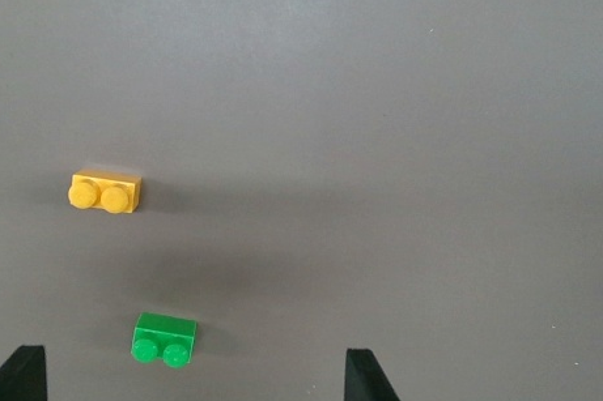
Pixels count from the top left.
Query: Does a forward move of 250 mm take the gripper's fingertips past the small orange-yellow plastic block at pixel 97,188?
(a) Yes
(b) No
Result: (b) No
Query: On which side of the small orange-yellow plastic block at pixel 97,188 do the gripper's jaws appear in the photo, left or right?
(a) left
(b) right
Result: (b) right
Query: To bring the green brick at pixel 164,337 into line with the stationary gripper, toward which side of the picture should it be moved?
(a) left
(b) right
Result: (b) right
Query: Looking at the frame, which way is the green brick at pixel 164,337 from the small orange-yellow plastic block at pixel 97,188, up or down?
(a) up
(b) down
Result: (b) down
